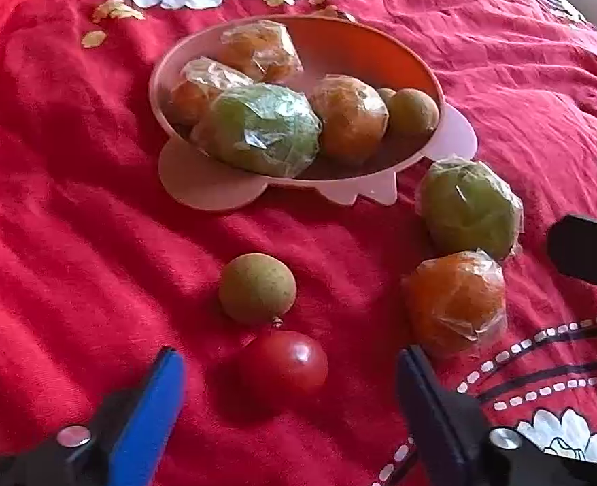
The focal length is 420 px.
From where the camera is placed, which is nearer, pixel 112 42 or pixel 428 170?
pixel 428 170

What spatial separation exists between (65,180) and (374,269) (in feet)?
0.465

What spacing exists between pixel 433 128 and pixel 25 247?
0.193 meters

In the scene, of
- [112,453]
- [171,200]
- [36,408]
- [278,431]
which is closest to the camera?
[112,453]

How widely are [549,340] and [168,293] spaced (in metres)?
0.165

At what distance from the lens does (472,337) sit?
13.5 centimetres

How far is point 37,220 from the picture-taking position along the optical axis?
0.151 metres

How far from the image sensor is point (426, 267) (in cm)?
15.3

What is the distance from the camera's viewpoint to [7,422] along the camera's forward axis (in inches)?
3.83

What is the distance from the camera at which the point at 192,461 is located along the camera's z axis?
11.0cm

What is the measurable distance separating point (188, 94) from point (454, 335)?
151 mm

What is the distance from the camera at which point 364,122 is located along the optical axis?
0.606ft

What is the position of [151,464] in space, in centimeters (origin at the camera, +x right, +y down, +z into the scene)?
(-3.3, 5.0, 8.1)

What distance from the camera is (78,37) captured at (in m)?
0.222

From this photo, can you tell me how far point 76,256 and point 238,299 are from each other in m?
0.066

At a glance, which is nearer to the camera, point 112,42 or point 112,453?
point 112,453

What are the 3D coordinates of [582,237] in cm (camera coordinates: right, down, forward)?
(7.7, -0.2, 9.5)

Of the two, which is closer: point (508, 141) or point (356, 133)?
point (356, 133)

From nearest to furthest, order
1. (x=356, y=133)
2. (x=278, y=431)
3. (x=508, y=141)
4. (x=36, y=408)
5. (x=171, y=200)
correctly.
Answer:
(x=36, y=408) → (x=278, y=431) → (x=171, y=200) → (x=356, y=133) → (x=508, y=141)

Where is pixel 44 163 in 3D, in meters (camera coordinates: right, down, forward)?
(-0.121, -0.039, 0.172)

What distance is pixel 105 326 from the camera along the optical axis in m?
0.129

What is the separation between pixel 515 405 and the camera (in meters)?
0.145

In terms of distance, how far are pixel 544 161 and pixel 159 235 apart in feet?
0.698
